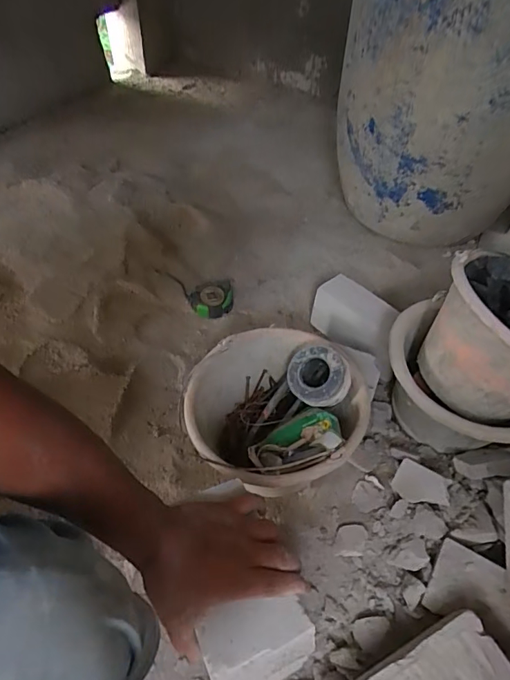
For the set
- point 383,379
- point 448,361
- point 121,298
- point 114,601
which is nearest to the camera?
point 114,601

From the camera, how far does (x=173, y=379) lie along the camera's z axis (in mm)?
842

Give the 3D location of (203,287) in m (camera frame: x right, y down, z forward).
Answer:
(-0.106, -0.109, 0.956)

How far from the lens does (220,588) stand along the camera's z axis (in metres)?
0.417

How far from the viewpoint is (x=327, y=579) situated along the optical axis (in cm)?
63.4

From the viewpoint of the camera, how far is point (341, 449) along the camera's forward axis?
0.572 meters

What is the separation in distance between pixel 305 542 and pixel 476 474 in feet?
0.860

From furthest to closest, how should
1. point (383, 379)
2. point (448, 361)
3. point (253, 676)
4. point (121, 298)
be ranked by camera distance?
1. point (121, 298)
2. point (383, 379)
3. point (448, 361)
4. point (253, 676)

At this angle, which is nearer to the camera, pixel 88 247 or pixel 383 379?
pixel 383 379

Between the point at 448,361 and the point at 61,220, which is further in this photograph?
the point at 61,220

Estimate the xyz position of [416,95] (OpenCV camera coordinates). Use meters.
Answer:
(0.289, -0.438, 0.830)

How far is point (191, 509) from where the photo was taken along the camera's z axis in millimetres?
464

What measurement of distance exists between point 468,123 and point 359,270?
14.56 inches

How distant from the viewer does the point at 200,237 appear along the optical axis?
1.138 m

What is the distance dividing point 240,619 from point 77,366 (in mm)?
532

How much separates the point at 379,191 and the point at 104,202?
61.8 centimetres

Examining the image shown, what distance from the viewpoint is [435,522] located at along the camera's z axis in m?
0.650

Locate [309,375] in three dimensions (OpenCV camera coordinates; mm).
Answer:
(83, 54, 705)

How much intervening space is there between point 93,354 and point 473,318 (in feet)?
2.048

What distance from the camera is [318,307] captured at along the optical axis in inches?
35.60

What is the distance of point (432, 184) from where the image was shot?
0.946m

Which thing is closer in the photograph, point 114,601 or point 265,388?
point 114,601

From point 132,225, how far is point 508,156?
30.80 inches
